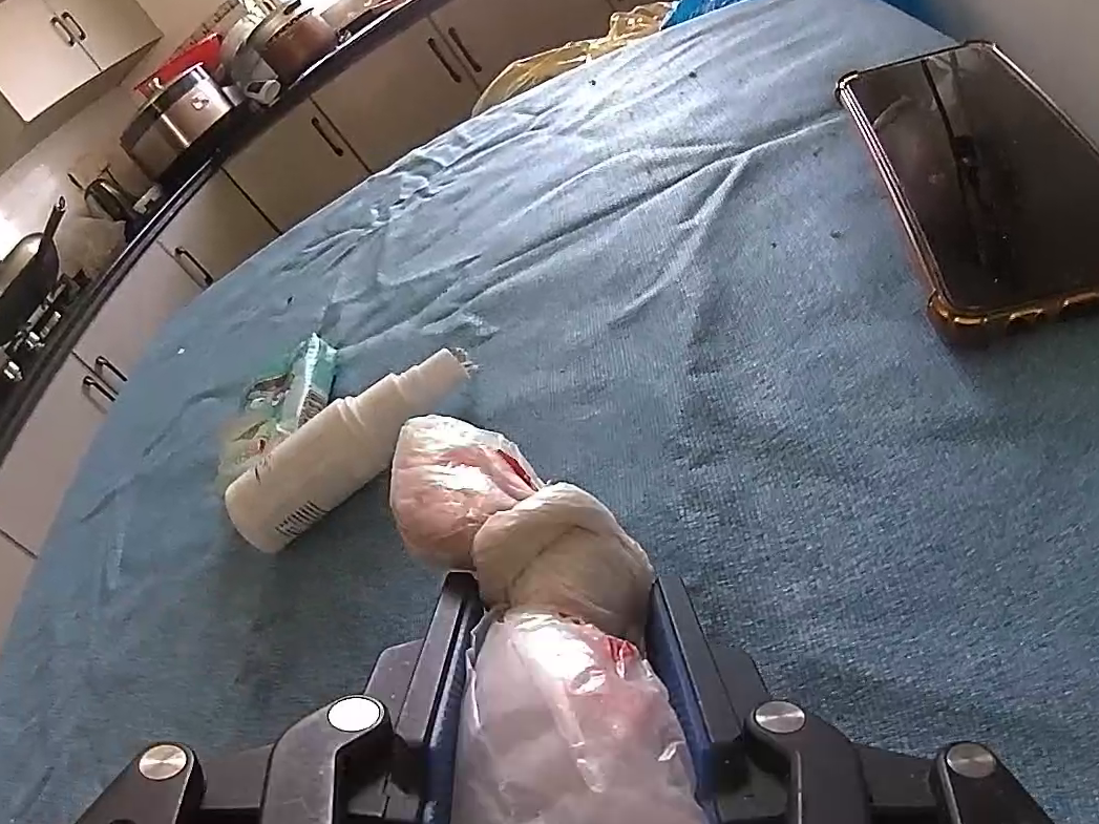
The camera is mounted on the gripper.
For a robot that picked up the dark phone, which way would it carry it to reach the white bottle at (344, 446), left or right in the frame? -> left
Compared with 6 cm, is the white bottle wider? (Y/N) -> N
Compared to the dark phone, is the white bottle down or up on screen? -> down
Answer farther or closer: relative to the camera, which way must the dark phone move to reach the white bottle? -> farther
